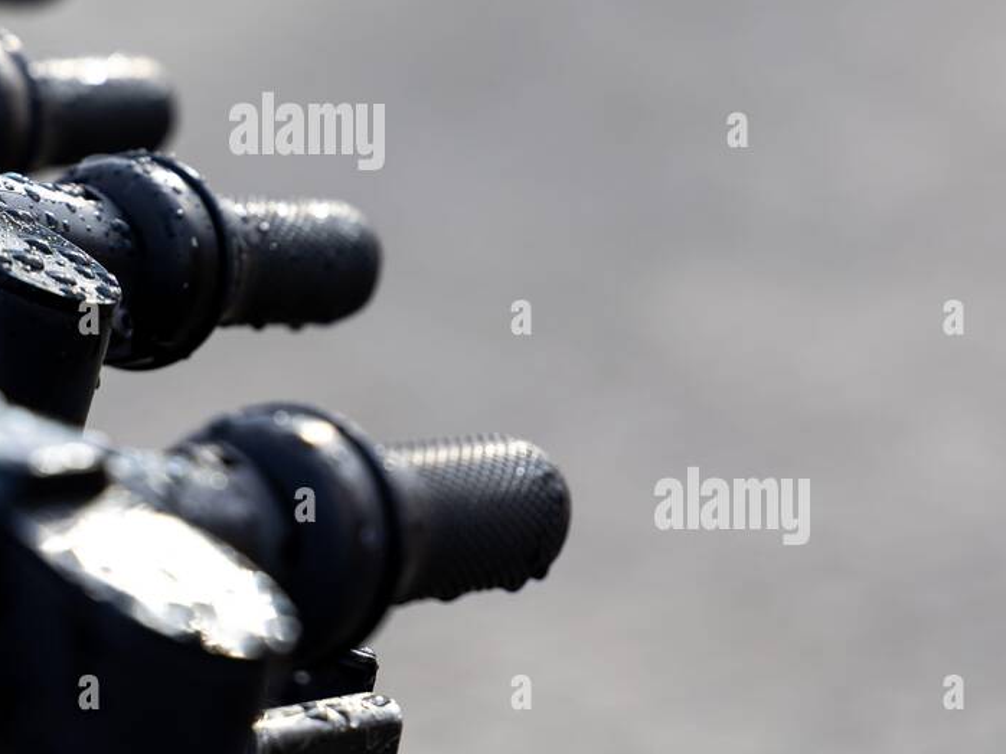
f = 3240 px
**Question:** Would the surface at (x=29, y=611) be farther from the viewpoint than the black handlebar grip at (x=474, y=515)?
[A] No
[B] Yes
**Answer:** A

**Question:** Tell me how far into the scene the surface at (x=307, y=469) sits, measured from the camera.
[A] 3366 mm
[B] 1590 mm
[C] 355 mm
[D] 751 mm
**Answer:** D

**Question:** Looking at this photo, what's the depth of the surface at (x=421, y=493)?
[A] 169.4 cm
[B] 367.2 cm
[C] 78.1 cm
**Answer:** C

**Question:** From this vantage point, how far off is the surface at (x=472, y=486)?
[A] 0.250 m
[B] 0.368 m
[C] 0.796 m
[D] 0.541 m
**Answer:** C

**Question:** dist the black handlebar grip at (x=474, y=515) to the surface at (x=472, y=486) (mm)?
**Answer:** 7 mm

